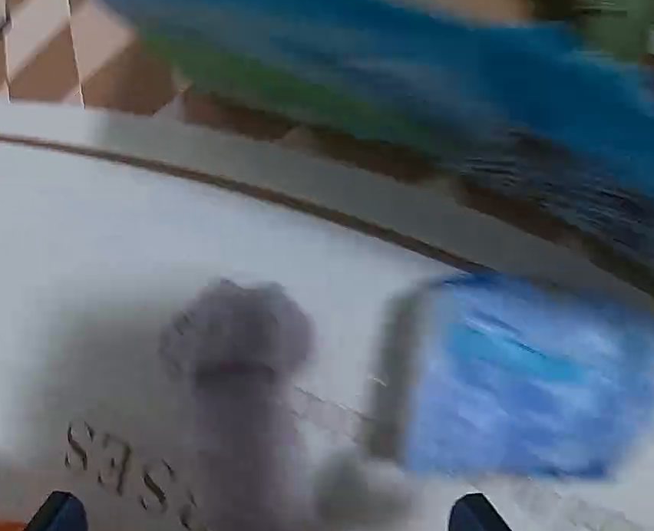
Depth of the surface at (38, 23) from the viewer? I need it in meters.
0.208 meters
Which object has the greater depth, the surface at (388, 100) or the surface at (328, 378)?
the surface at (328, 378)
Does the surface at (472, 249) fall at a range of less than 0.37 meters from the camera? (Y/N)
Y
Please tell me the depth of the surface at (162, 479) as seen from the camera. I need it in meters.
0.177 meters
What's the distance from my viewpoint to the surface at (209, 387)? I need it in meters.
0.178 meters
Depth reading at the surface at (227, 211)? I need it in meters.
0.183 meters
